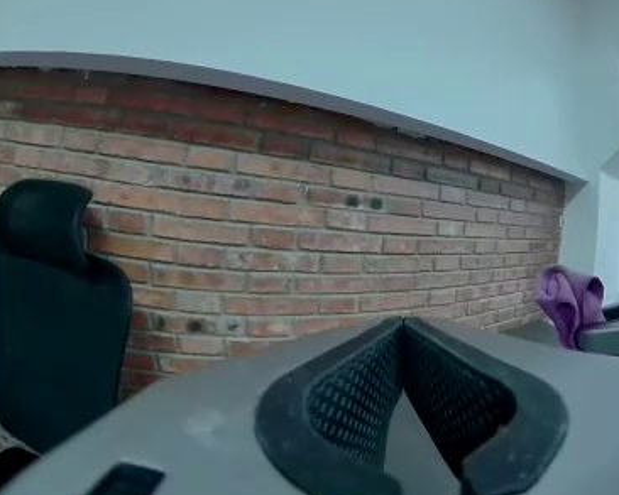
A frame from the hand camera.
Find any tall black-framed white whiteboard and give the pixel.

Not in frame.

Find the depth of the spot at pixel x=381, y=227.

70.5cm.

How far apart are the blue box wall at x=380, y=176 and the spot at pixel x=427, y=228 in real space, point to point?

Not in this picture.

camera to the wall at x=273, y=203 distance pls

65.0cm.

